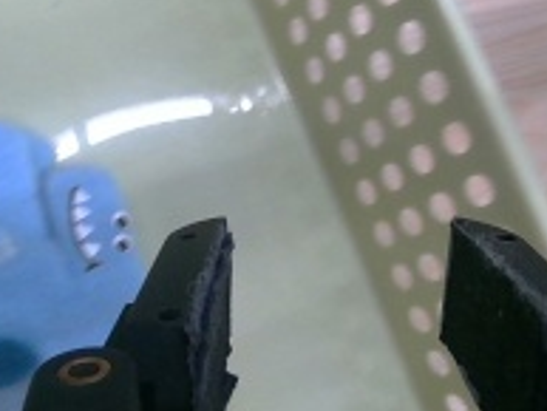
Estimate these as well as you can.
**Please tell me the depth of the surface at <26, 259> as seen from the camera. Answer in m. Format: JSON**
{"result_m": 0.166}

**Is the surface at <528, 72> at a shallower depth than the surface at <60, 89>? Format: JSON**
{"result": false}

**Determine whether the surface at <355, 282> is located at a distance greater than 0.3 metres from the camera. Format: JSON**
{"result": false}

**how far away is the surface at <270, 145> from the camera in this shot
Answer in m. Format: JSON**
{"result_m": 0.222}

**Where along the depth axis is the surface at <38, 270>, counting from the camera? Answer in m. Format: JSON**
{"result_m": 0.166}

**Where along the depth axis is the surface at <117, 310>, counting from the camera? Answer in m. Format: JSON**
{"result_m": 0.169}

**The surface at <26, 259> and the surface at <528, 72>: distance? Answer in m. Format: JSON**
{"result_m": 0.224}

